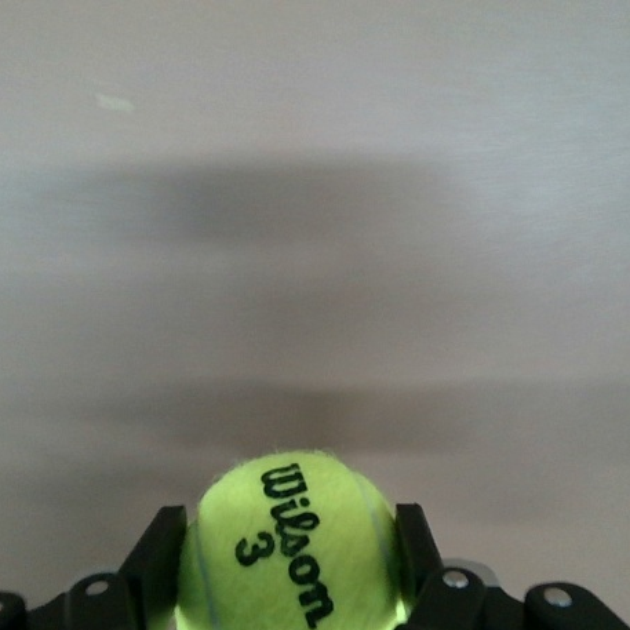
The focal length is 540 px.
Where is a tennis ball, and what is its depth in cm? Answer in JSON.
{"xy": [291, 556], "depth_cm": 12.5}
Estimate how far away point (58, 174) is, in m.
0.22
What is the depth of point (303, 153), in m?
0.21
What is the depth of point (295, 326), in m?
0.23
